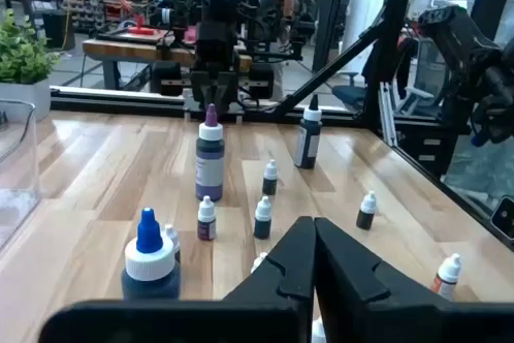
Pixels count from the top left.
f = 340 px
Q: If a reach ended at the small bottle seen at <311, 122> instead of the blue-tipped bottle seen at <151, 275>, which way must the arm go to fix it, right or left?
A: left
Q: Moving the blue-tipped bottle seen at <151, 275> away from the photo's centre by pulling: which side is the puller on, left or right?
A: left
